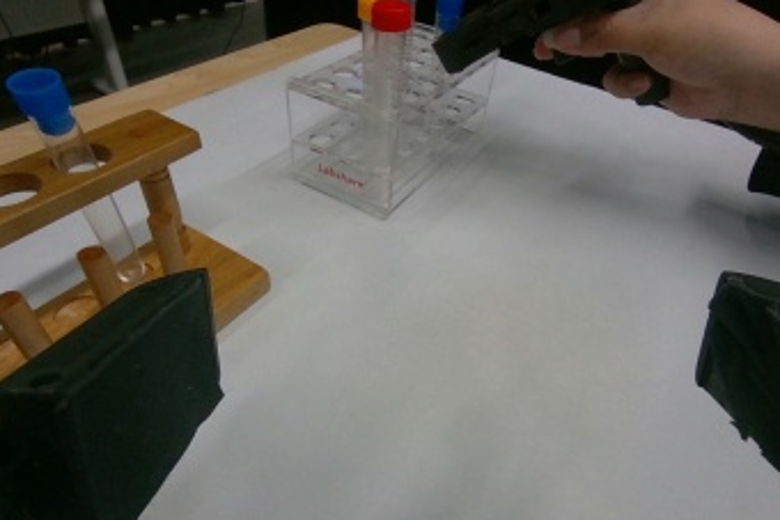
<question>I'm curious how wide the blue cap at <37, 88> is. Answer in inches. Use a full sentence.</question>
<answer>In reality, the blue cap at <37, 88> is 0.6 in wide.</answer>
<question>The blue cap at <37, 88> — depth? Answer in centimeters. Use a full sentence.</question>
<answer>The blue cap at <37, 88> lies at roughly 17.9 cm from the camera.</answer>
